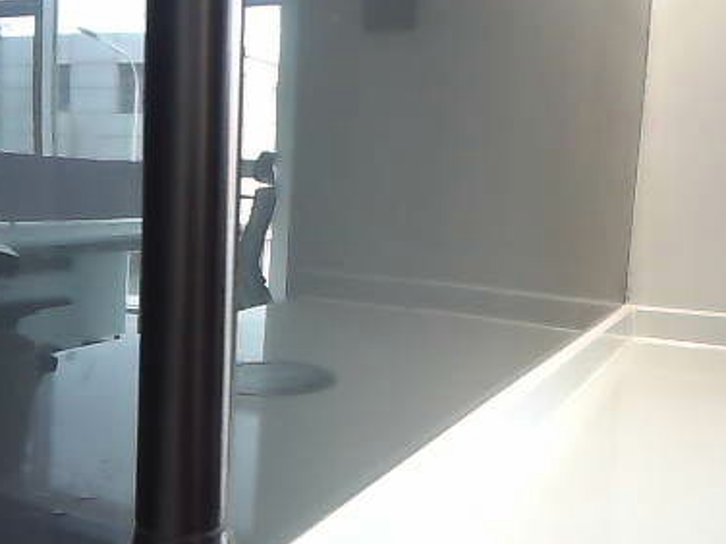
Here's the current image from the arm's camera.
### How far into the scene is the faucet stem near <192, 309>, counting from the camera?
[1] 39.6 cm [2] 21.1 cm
[2] 21.1 cm

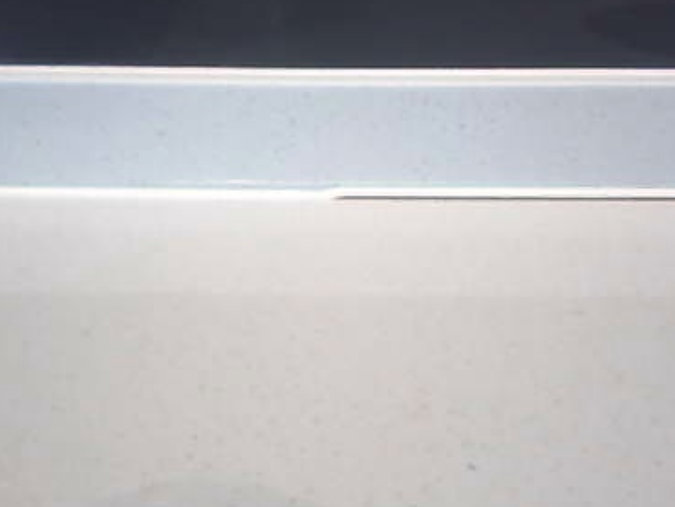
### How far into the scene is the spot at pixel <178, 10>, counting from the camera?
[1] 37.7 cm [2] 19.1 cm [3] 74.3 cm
[1] 37.7 cm

